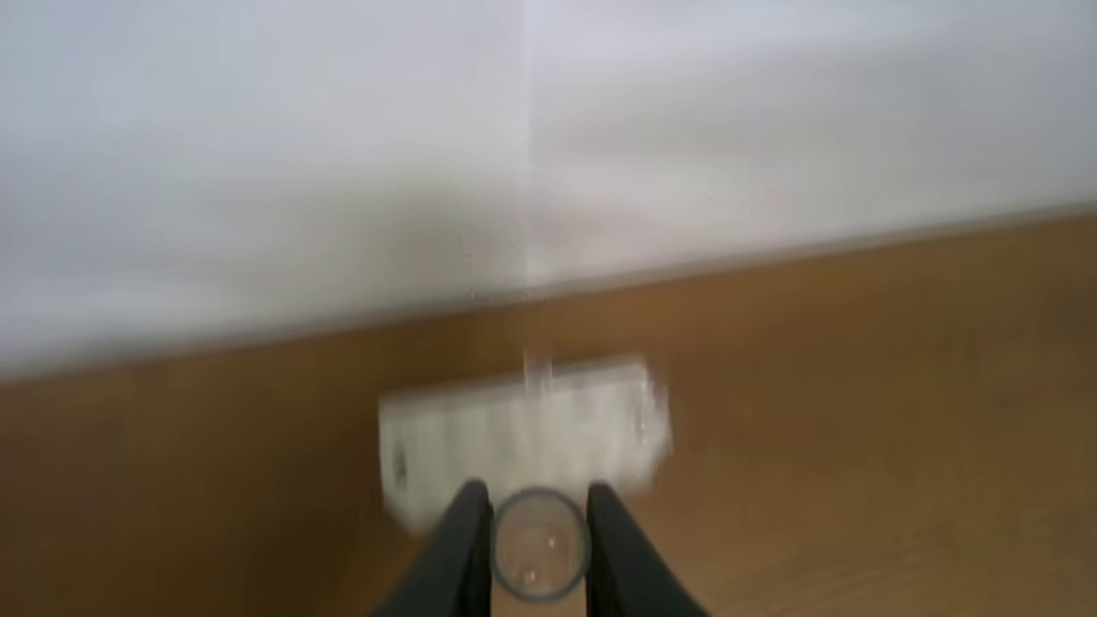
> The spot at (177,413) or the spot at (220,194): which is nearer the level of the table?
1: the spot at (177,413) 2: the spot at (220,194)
1
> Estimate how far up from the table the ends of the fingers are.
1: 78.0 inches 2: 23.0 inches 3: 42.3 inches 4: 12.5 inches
4
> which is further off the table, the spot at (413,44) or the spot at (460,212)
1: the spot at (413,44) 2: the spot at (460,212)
1
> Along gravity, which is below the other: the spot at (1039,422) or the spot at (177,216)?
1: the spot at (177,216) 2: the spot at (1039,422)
2
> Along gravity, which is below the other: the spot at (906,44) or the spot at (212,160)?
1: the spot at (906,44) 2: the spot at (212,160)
2
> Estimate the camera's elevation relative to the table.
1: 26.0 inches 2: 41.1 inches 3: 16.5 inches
3
